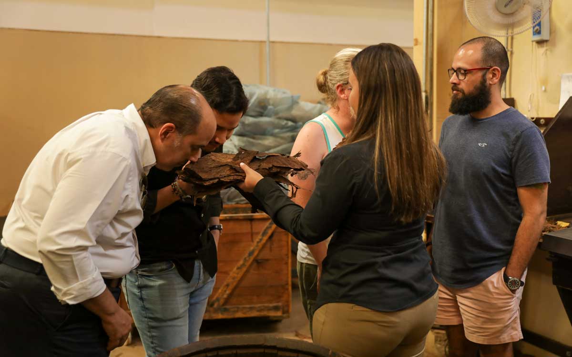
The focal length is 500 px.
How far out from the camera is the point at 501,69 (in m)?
2.45

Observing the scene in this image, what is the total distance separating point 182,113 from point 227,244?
240 cm

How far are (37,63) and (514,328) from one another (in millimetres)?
4430

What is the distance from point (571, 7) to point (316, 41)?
2764 millimetres

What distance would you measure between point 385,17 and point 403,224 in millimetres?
4543

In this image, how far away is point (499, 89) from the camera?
8.13 feet

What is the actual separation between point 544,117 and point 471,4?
833 millimetres

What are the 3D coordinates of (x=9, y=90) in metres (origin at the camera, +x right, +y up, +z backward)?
(-2.54, 0.81, -4.62)

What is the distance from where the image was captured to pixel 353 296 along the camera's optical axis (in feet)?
4.68

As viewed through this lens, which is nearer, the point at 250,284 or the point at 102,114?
the point at 102,114

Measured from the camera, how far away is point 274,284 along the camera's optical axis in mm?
3867

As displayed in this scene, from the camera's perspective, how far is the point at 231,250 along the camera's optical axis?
12.4ft

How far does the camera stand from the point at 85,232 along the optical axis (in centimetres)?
128

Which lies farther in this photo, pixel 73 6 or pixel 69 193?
pixel 73 6

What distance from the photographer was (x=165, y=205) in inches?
66.1

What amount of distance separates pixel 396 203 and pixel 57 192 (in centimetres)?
89

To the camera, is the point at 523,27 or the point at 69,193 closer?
the point at 69,193

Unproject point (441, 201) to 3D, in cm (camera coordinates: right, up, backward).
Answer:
(80, -12, -259)

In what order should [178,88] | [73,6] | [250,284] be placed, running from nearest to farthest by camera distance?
1. [178,88]
2. [250,284]
3. [73,6]

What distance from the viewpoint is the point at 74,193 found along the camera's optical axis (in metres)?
1.26

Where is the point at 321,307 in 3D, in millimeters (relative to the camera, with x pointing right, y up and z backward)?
(106, -381, -1487)

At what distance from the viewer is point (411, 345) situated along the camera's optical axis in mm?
1529

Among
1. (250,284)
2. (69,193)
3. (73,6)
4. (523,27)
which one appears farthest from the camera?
(73,6)
